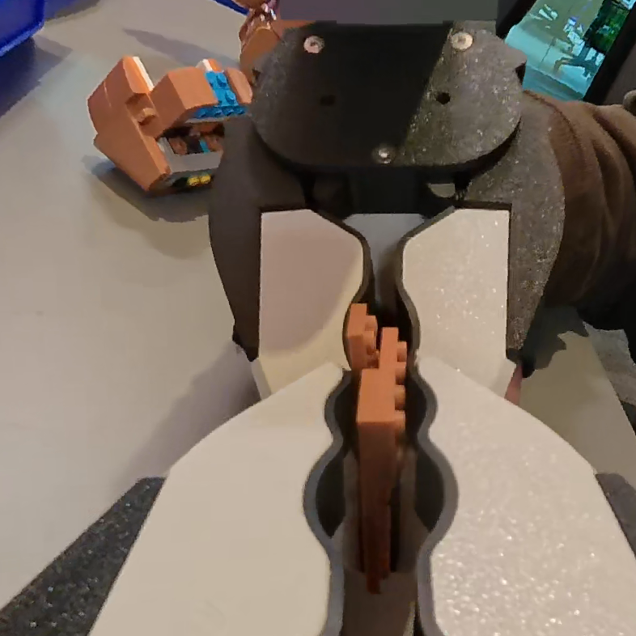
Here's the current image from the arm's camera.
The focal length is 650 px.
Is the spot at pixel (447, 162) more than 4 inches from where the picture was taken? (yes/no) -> Yes.
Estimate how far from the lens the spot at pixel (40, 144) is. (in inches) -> 13.1
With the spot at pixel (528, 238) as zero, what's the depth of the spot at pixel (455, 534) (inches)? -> -3.2
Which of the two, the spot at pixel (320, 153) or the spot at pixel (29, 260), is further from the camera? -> spot at pixel (29, 260)
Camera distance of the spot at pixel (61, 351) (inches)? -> 9.0
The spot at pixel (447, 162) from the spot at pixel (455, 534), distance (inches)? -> 4.4
